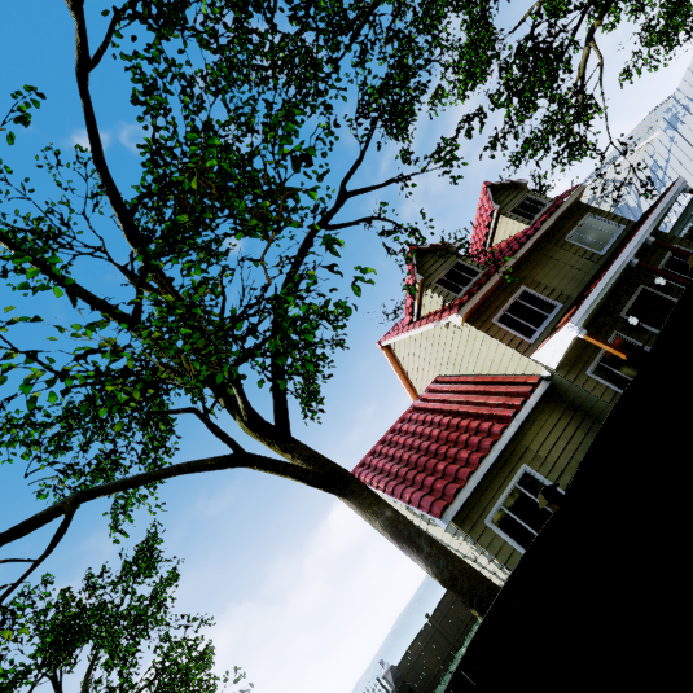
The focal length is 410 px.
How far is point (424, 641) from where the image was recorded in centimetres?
2160

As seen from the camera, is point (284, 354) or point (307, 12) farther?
point (307, 12)

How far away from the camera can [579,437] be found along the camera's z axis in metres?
11.7

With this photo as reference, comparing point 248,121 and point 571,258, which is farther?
point 571,258

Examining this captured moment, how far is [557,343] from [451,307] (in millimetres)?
3425

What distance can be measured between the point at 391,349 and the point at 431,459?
21.2 feet

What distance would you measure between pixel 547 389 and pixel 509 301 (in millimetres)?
3020

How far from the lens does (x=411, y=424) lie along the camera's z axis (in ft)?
48.8

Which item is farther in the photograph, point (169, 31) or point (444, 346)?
point (444, 346)

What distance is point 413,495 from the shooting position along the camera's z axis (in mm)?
11451

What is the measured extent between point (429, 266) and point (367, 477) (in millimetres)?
7577

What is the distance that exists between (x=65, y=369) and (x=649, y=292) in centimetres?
1581

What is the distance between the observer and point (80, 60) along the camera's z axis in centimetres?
874

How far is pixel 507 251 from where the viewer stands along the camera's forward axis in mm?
14866

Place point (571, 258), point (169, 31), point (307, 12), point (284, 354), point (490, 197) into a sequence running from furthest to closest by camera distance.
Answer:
point (490, 197), point (571, 258), point (307, 12), point (169, 31), point (284, 354)

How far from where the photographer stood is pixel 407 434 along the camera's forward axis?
14473mm

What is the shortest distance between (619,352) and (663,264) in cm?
649

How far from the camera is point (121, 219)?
9.97 meters

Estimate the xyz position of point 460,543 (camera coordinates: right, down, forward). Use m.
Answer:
(3.06, 5.24, 11.33)

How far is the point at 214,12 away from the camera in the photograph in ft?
22.4

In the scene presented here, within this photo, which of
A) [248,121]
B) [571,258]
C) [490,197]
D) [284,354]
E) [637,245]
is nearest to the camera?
[284,354]

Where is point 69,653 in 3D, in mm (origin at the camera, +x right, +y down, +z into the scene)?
(-11453, 12687, 17681)

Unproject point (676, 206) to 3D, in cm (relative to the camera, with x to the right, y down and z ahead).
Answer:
(1818, -769, 2257)
